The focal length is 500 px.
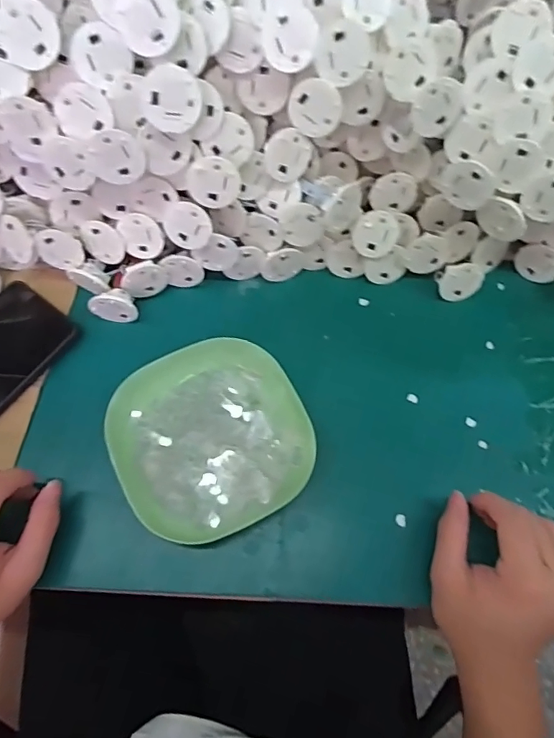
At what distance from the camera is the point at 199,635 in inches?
23.75

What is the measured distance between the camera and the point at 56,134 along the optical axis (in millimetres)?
344

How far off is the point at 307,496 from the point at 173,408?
127 mm

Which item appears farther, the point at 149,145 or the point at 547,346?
the point at 547,346

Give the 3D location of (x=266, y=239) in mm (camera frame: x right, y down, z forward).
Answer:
(-9, -111, 427)

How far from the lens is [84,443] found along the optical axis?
41.0 centimetres

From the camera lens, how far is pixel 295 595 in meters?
0.36

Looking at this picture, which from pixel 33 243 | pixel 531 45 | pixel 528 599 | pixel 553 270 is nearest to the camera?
pixel 528 599

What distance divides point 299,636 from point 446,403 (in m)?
0.40

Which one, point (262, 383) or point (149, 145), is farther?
point (262, 383)

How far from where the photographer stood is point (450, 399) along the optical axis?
1.415 feet

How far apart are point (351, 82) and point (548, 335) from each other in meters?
0.27

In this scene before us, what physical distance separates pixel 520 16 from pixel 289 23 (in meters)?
0.16

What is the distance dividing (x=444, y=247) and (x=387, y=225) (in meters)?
0.06

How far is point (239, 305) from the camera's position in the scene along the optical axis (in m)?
0.46

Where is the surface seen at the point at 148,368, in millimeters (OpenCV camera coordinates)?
(-102, -1, 395)

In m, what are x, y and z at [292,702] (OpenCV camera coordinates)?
(0.020, 0.415, 0.621)

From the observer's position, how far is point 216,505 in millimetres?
373

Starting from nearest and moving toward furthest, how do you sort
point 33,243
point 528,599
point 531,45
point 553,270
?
point 528,599 → point 531,45 → point 33,243 → point 553,270

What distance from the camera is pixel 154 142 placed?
34.5cm

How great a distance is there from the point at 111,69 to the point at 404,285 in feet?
0.94

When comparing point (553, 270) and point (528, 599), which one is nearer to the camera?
point (528, 599)

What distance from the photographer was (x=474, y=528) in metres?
0.35
